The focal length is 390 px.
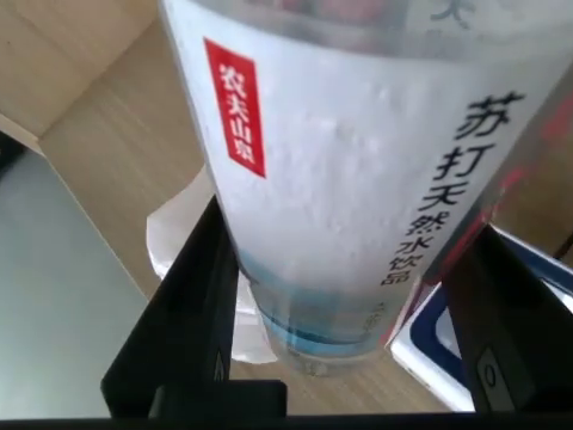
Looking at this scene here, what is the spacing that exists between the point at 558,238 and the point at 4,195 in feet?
6.826

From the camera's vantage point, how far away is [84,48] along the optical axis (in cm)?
57.8

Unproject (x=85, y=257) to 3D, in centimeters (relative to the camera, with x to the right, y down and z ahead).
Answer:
(-80.8, 17.0, 157.3)

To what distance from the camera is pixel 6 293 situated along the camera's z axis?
1.621 m

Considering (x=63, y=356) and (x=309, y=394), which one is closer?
(x=309, y=394)

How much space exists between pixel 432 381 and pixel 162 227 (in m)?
0.227

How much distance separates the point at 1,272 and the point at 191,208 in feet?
5.825

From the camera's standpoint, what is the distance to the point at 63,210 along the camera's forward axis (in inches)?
66.50

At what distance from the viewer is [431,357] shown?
23.9cm

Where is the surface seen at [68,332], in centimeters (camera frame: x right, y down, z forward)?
(-79.4, 42.9, 142.6)

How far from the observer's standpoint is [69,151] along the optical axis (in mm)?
569

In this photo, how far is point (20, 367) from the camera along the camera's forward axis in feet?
4.670

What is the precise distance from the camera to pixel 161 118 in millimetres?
531

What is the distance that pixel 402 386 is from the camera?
11.39 inches

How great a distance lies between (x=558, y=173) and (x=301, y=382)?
0.282 m

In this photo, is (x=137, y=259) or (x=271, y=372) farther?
(x=137, y=259)

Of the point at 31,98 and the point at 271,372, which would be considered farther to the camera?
the point at 31,98
